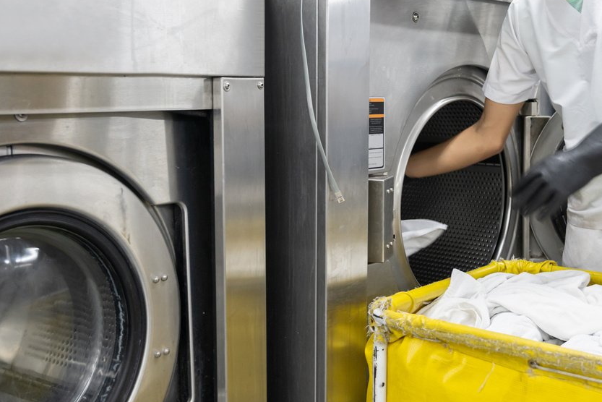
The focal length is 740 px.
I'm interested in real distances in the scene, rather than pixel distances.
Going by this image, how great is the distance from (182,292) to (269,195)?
11.7 inches

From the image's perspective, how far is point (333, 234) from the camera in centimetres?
150

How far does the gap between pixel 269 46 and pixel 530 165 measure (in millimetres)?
931

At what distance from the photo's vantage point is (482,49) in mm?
1915

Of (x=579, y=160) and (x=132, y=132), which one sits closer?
(x=132, y=132)

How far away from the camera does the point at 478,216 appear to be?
7.29 ft

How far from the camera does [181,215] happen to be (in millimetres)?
1380

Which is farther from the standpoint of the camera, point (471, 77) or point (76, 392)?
point (471, 77)

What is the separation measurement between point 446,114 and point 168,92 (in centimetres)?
111

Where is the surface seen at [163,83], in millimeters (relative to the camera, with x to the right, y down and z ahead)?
(-233, -202, 1271)

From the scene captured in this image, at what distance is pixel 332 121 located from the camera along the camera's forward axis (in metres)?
1.47

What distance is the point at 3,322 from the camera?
1221 millimetres

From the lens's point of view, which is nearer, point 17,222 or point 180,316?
point 17,222

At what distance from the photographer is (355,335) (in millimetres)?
1592

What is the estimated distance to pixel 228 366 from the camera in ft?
4.69

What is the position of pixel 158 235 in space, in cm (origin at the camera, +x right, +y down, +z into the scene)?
(-24, 6, 132)

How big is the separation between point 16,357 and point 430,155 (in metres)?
1.08

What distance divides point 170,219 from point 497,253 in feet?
3.59

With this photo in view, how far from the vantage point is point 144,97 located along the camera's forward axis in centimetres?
124

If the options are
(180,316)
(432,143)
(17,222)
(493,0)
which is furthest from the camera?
(432,143)

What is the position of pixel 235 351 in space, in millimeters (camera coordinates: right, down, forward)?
(-121, 279, 1438)

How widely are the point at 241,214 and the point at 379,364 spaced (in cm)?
39

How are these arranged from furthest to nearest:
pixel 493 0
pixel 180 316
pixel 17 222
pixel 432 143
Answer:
pixel 432 143
pixel 493 0
pixel 180 316
pixel 17 222
